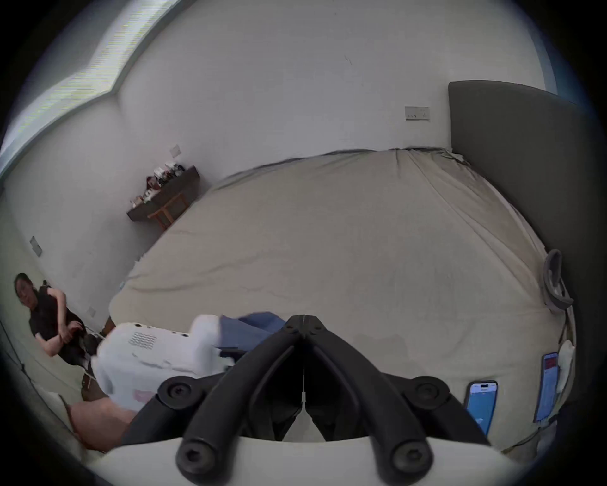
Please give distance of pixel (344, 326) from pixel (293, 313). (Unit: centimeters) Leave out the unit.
11.8

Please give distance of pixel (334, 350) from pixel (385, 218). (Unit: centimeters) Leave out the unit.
54.4

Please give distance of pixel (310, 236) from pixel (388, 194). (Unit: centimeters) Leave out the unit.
36.1

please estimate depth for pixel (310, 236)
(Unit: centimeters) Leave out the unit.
56.9

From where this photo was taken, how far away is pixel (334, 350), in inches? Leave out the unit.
2.8

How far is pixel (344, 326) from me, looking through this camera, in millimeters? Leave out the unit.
330

